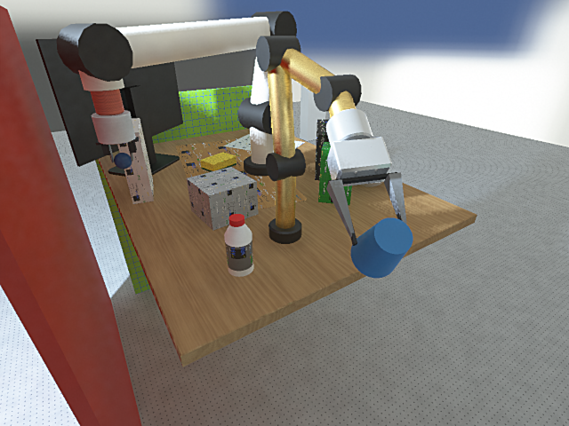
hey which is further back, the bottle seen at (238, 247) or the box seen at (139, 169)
box
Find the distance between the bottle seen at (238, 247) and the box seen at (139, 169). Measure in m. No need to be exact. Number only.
0.46
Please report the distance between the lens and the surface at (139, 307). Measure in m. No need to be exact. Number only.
1.64
